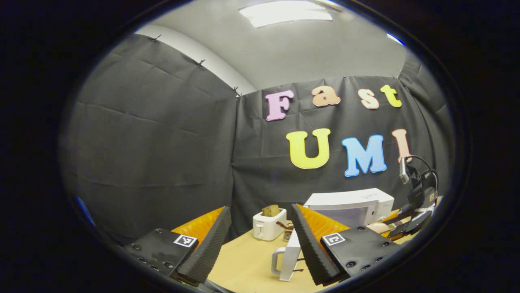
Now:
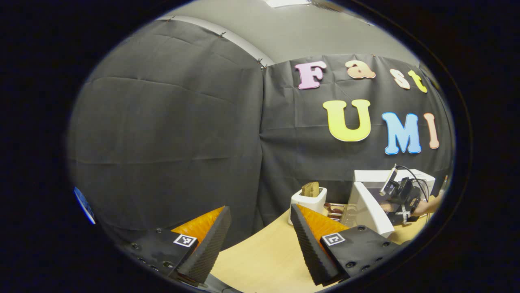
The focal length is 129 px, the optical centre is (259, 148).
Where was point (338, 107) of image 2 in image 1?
[300, 137]
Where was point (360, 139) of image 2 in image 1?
[318, 166]
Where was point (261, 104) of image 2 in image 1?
[233, 136]
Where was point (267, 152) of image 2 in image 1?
[238, 179]
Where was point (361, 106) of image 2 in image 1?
[321, 135]
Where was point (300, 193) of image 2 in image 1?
[261, 213]
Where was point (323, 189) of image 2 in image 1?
[283, 210]
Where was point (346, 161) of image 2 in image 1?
[307, 185]
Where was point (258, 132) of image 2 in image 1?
[230, 162]
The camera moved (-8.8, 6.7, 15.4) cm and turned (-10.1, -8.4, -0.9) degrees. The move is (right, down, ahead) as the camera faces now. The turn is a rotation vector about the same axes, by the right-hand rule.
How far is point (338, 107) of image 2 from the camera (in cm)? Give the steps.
Match in image 1: (300, 137)
Lens distortion: too large to triangulate
Depth ~ 75.6 cm
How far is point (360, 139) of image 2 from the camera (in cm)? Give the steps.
Match in image 1: (318, 166)
Lens distortion: too large to triangulate
Depth ~ 65.8 cm
